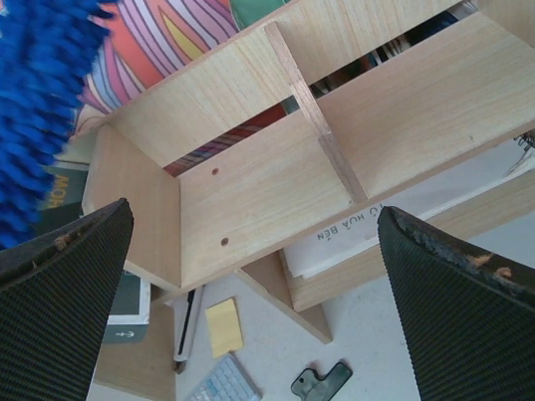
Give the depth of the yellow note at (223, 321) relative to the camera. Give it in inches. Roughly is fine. Estimated at 24 in.
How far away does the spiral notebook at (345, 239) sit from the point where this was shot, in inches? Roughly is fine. 17 in from the camera.
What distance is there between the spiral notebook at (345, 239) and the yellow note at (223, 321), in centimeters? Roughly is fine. Estimated: 27 cm.
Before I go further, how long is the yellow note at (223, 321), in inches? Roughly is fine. It's 3 in long.
